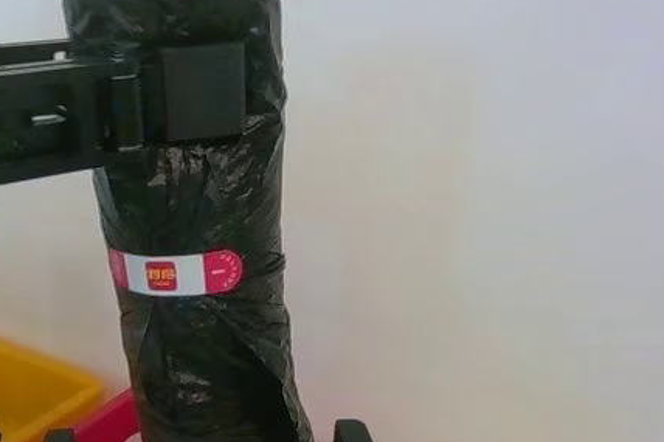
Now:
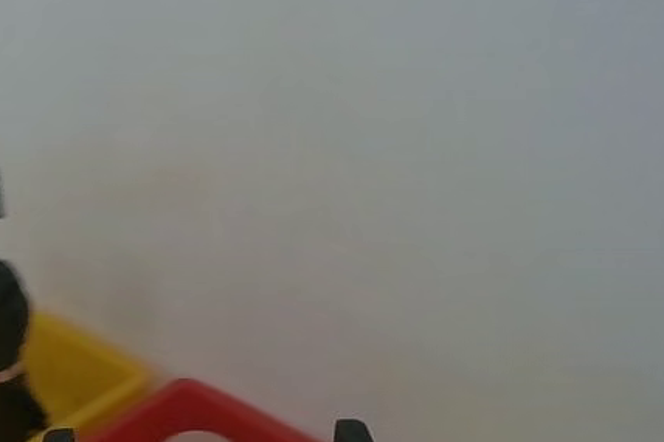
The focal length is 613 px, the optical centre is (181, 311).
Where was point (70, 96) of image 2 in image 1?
hidden
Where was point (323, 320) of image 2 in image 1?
hidden
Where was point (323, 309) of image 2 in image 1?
hidden
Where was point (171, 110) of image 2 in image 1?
hidden
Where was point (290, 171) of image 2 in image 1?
hidden
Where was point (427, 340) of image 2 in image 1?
[377, 316]
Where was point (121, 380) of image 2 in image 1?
[74, 393]
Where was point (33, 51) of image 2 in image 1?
out of view
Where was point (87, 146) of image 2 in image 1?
hidden
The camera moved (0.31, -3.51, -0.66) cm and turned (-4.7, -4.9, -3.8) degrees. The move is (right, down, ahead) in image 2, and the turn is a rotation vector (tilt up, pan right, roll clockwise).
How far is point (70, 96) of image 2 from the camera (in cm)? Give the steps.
In image 1: hidden, so can't triangulate
Depth by eye ≈ 45.1 cm
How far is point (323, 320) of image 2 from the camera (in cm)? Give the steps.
In image 1: hidden, so can't triangulate
Depth by eye ≈ 39.9 cm
